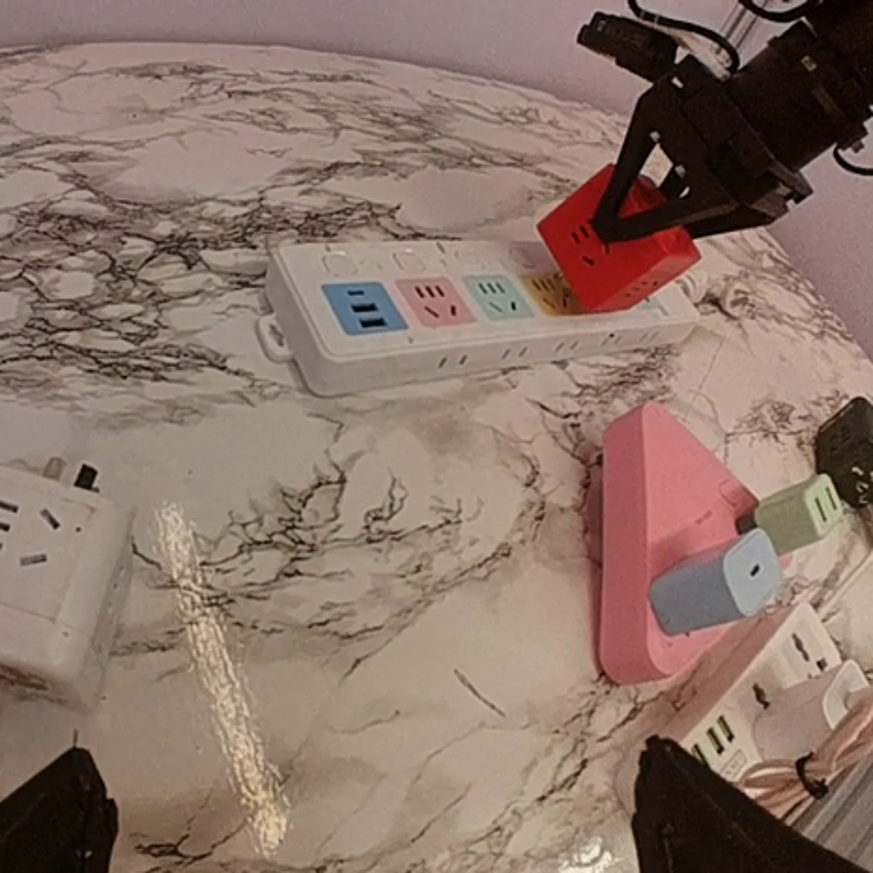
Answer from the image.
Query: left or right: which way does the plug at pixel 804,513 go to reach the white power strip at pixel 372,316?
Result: Left
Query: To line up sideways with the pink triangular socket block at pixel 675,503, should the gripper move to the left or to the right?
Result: Right
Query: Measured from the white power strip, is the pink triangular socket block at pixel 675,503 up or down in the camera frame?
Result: Down
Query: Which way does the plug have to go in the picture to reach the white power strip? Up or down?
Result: Up
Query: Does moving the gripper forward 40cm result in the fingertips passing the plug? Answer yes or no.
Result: Yes
